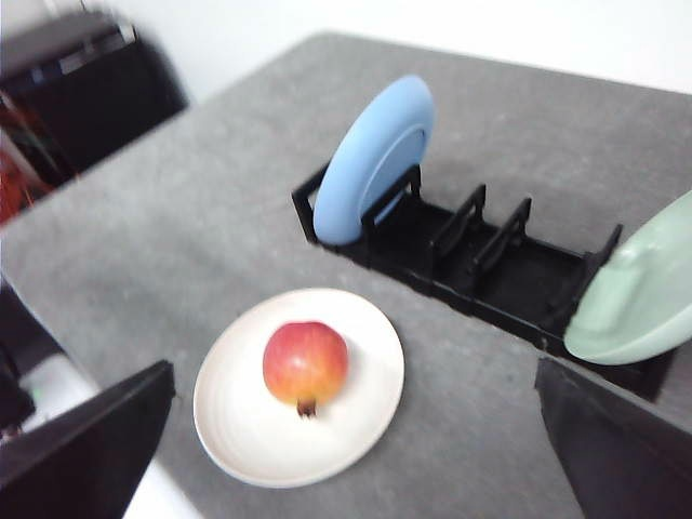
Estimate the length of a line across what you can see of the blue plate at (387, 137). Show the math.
Actual size ≈ 18.5 cm
Edge pixels: (315, 230), (429, 90)
Size in pixels = √((429 − 315)² + (230 − 90)²) = 181 px
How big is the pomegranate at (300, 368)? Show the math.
Actual size ≈ 7.3 cm
Edge pixels: (278, 398), (331, 329)
Size in pixels = √((331 − 278)² + (398 − 329)²) = 87 px
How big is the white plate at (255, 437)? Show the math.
Actual size ≈ 20.0 cm
Edge pixels: (204, 445), (394, 330)
Size in pixels = √((394 − 204)² + (445 − 330)²) = 222 px
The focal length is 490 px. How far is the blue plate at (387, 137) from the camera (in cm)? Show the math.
Depth = focal length × actual size / size in pixels = 490 × 18.5 / 181 = 50.1 cm
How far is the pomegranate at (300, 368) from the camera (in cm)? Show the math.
Depth = focal length × actual size / size in pixels = 490 × 7.3 / 87 = 41.1 cm
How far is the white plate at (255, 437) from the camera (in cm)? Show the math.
Depth = focal length × actual size / size in pixels = 490 × 20.0 / 222 = 44.1 cm
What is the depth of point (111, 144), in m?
1.677
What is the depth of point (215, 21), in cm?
134.7
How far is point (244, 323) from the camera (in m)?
0.520
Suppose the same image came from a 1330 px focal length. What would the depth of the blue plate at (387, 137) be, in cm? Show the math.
Depth = focal length × actual size / size in pixels = 1330 × 18.5 / 181 = 135.9 cm
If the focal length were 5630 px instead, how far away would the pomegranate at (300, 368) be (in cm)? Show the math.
Depth = focal length × actual size / size in pixels = 5630 × 7.3 / 87 = 472.4 cm
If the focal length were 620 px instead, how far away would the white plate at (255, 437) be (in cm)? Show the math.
Depth = focal length × actual size / size in pixels = 620 × 20.0 / 222 = 55.9 cm
